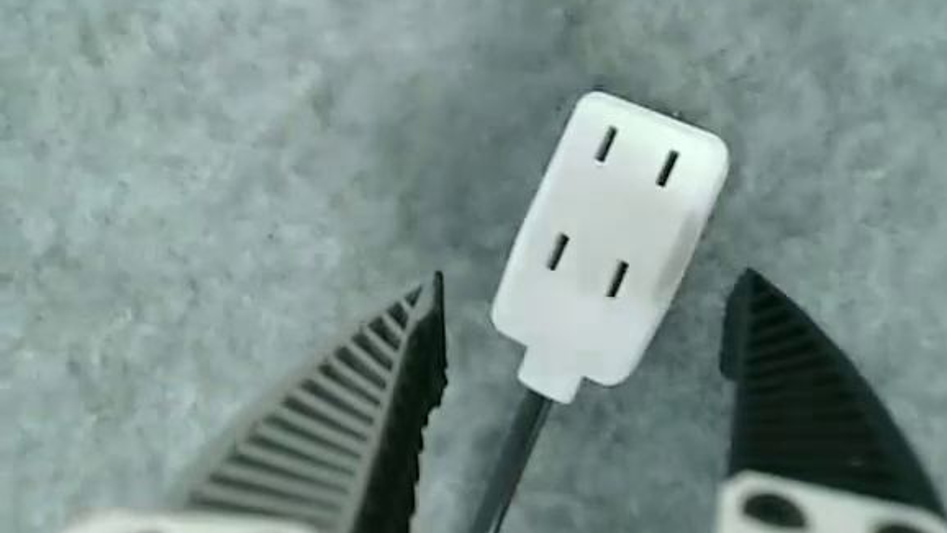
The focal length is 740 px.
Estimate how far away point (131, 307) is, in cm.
18.7
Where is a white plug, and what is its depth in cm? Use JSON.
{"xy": [613, 223], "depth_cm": 13.5}
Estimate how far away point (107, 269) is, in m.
0.190
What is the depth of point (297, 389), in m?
0.094
